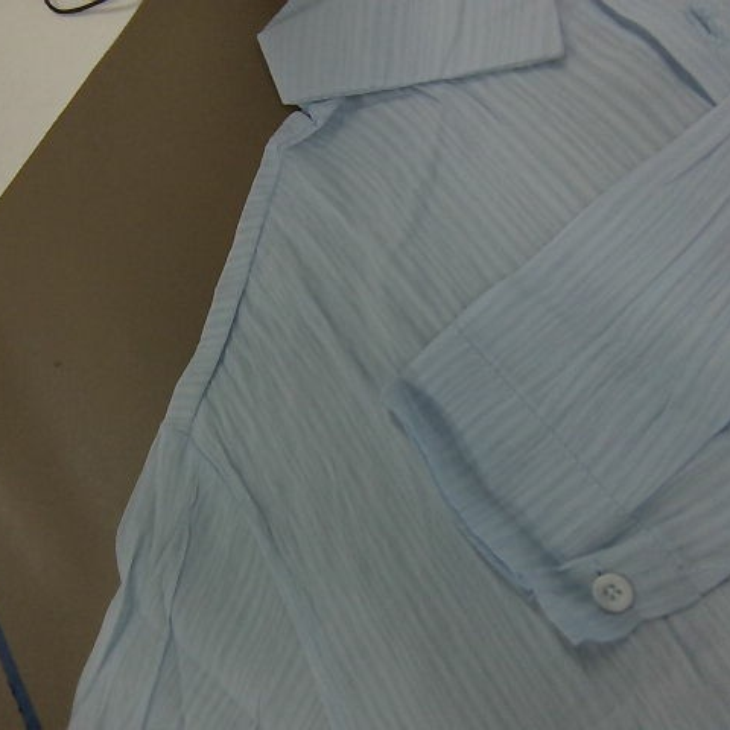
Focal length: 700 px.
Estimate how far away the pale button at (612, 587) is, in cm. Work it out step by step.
Actual size ≈ 1.2 cm
Edge pixels: (612, 574), (612, 612)
Size in pixels = 612 − 574 = 38 px
Depth = focal length × actual size / size in pixels = 700 × 1.2 / 38 = 22.1 cm
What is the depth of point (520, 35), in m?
0.267
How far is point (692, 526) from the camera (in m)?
0.222
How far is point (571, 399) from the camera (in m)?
0.245
